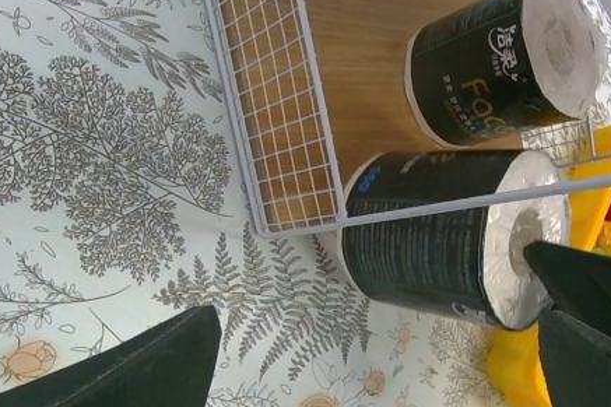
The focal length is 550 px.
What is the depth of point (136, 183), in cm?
28.7
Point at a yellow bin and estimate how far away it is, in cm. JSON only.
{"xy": [512, 362], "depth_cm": 45.9}
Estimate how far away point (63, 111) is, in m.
0.264
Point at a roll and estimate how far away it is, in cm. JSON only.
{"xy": [512, 63], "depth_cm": 34.7}
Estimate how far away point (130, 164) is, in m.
0.285
